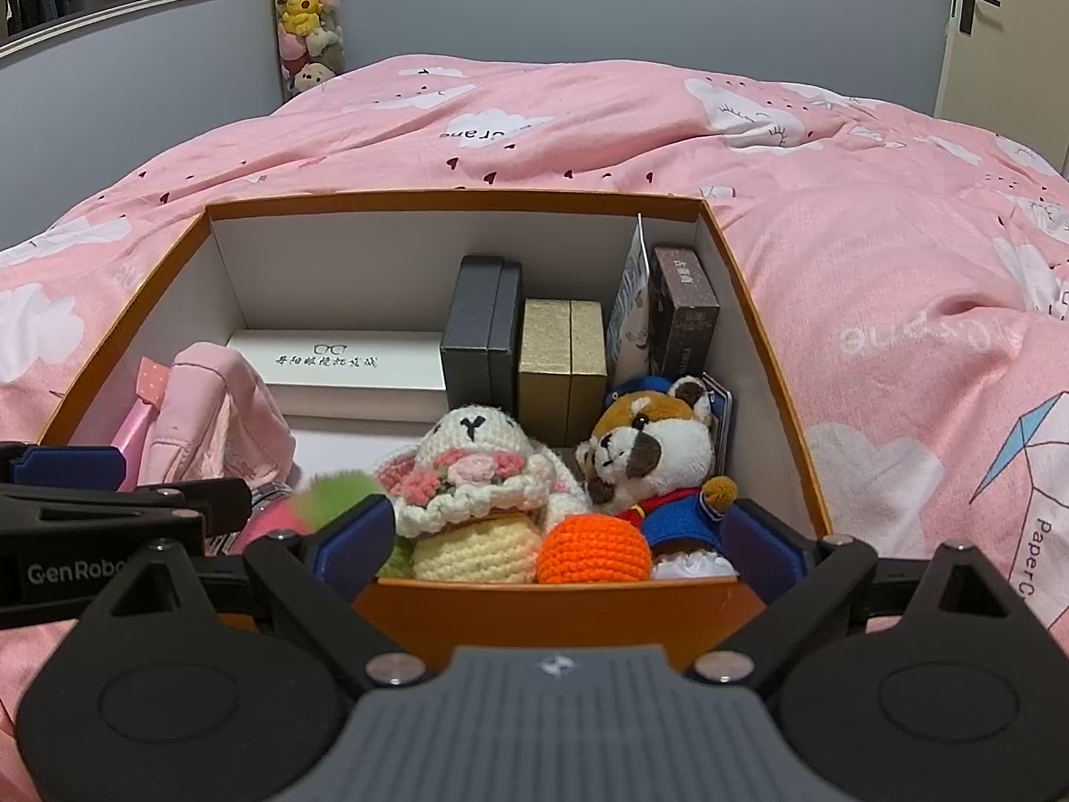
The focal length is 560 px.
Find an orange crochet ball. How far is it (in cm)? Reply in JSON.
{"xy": [593, 551], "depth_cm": 18.5}
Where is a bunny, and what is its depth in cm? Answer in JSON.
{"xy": [481, 477], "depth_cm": 19.9}
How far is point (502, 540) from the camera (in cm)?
19.5
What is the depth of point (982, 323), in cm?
22.3
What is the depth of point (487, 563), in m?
0.189
